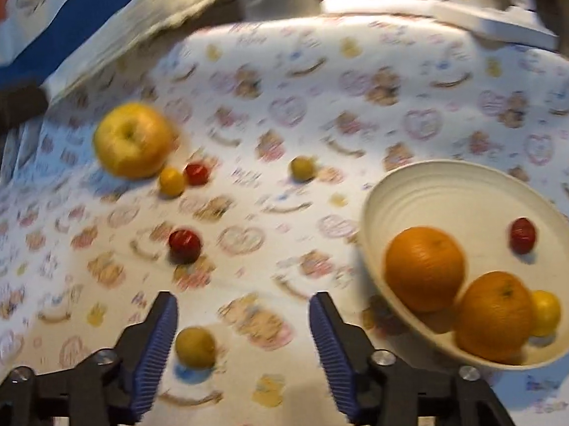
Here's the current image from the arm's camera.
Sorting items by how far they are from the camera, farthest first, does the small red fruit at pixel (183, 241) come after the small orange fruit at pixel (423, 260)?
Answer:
no
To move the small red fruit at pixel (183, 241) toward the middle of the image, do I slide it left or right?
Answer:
right
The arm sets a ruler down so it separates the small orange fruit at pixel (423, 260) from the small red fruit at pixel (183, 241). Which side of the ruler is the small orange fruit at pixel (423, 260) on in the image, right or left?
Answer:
right
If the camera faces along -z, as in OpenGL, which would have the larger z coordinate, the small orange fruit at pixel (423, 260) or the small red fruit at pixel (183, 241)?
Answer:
the small orange fruit
